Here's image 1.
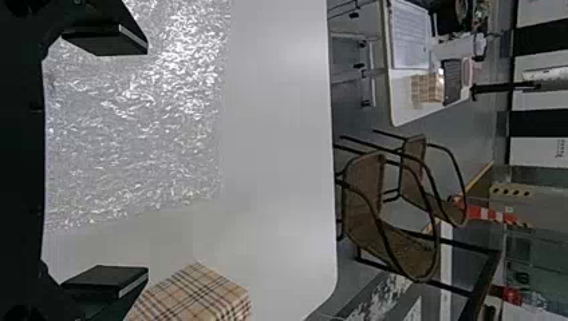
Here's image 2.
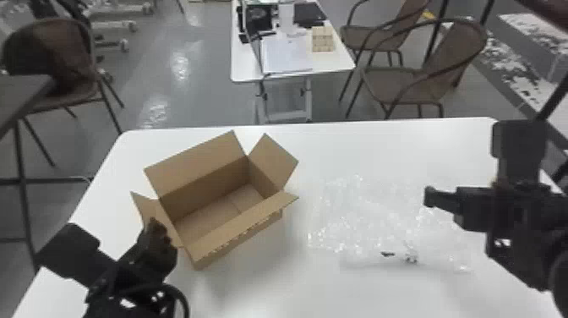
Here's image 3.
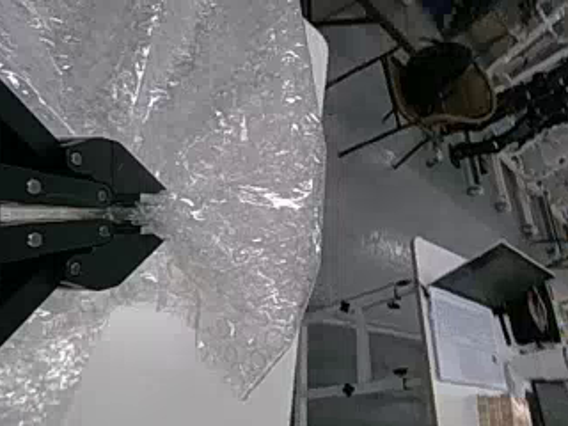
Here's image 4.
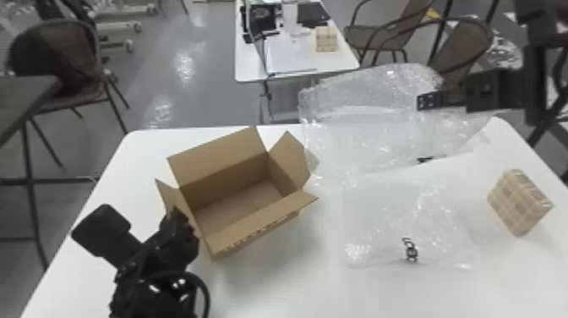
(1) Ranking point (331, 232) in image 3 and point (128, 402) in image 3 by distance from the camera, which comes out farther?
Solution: Point (331, 232) in image 3
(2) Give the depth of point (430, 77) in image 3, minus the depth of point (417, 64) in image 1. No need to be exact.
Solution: 81 cm
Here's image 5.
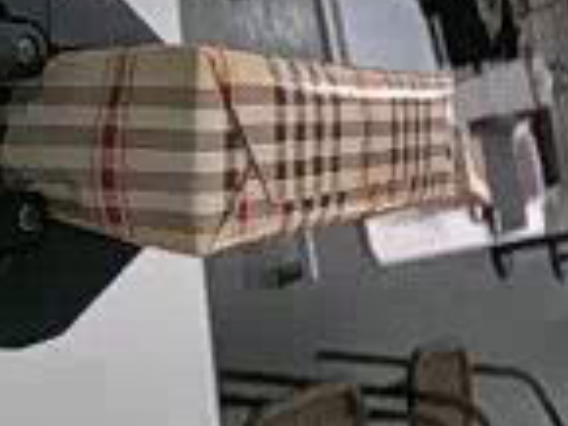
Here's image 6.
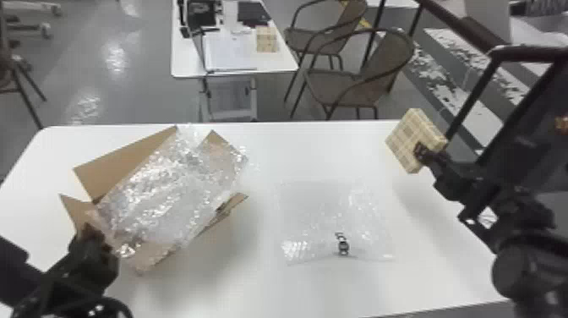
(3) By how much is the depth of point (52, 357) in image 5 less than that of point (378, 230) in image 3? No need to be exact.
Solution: 183 cm
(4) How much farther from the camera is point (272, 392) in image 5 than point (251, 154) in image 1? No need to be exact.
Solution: 182 cm
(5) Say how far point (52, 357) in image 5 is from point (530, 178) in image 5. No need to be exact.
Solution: ~164 cm
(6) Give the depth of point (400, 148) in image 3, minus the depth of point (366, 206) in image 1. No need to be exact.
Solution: 121 cm
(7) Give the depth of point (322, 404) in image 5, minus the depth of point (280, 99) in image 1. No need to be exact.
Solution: 100 cm
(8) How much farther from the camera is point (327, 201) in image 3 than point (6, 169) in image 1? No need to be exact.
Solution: 200 cm
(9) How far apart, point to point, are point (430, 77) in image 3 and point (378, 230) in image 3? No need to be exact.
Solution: ~90 cm
